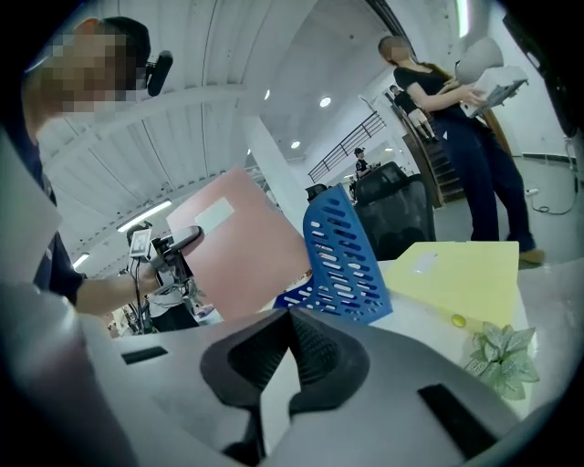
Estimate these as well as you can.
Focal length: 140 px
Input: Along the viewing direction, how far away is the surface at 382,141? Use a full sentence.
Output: The camera sees the surface at 382,141 at a depth of 4.30m.
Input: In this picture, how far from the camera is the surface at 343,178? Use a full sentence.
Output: From where the picture was taken, the surface at 343,178 is about 6.35m away.
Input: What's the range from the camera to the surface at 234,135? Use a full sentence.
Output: The surface at 234,135 lies at roughly 1.83m from the camera.
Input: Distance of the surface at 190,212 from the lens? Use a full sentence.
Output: From where the picture was taken, the surface at 190,212 is about 0.27m away.
